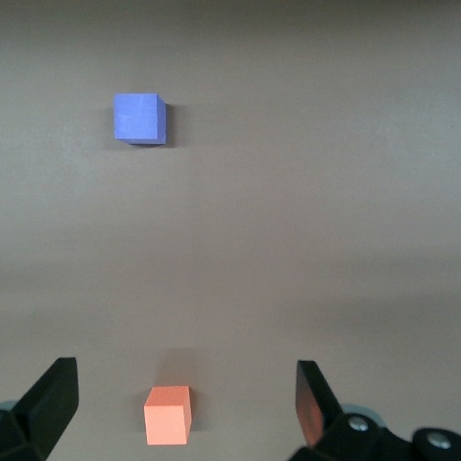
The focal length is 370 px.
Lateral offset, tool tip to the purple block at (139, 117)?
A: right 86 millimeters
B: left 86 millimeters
B

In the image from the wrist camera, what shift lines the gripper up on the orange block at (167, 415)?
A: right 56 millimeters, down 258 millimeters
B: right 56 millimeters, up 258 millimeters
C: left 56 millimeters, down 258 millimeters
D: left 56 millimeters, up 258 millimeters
C

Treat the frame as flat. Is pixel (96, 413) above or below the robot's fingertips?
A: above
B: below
B

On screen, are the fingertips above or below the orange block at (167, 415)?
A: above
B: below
A

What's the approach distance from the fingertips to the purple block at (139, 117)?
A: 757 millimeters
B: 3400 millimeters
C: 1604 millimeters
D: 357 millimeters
D

